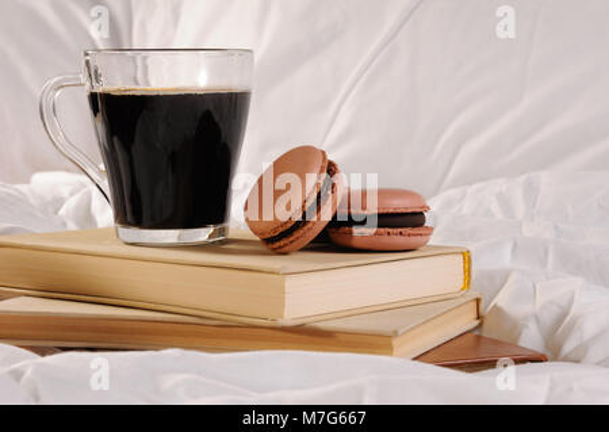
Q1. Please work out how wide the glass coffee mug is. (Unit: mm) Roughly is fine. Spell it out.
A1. Ninety-three millimetres.

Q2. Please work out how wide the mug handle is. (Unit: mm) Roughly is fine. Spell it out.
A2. Thirty-five millimetres.

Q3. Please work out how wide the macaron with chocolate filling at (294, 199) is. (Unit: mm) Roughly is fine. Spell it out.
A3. Fifty millimetres.

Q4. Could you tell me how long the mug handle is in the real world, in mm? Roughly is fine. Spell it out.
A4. Seventy-three millimetres.

